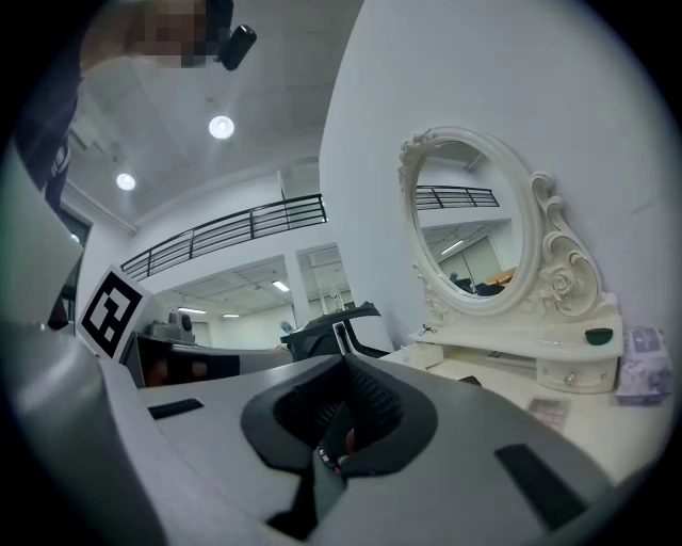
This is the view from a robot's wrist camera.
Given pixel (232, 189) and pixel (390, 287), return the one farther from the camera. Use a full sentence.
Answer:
Of pixel (232, 189) and pixel (390, 287), the one with the larger depth is pixel (232, 189).
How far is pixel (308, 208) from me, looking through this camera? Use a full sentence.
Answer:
From the lens, pixel (308, 208) is about 3286 mm away.
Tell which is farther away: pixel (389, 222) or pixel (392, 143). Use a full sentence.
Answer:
Of pixel (389, 222) and pixel (392, 143), the more remote from the camera is pixel (389, 222).
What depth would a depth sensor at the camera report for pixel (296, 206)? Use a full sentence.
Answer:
The z-distance from the camera to pixel (296, 206) is 3257 mm.
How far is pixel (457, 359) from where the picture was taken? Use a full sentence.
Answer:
From where the picture was taken, pixel (457, 359) is about 476 mm away.
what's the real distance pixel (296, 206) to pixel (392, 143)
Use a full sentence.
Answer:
Going straight from pixel (296, 206) to pixel (392, 143) covers 3032 mm.
